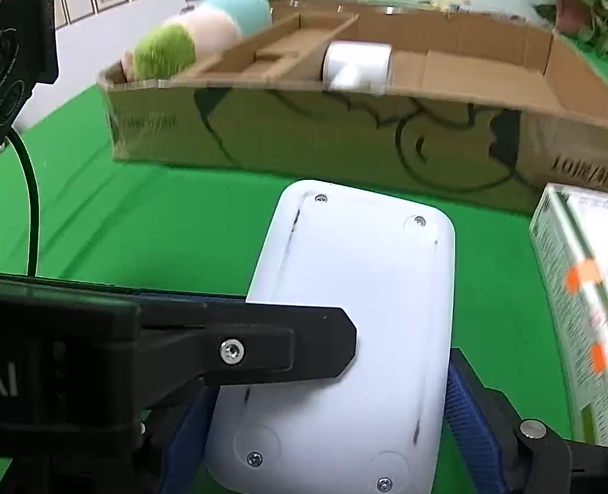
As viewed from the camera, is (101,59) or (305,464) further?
(101,59)

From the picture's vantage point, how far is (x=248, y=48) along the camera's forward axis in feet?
1.004

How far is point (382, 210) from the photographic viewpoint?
0.127 metres

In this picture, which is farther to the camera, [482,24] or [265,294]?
[482,24]

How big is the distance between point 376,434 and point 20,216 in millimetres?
322

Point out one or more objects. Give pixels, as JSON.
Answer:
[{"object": "black cable", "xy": [30, 182]}]

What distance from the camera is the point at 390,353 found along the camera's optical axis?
0.102m

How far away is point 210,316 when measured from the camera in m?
0.076

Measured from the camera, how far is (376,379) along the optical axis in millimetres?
98

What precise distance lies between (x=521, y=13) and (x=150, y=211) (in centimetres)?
126.5

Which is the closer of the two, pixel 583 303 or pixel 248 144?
pixel 583 303

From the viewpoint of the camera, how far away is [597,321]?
103 mm

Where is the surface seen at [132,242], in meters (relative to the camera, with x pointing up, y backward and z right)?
(0.003, -0.203, -0.103)

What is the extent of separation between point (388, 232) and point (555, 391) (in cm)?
9.6

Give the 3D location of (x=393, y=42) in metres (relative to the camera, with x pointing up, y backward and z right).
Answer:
(0.253, -0.392, 0.105)

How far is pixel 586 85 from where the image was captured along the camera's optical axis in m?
0.237

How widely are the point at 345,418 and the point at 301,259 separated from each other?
51mm

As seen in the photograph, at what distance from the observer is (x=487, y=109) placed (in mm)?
147
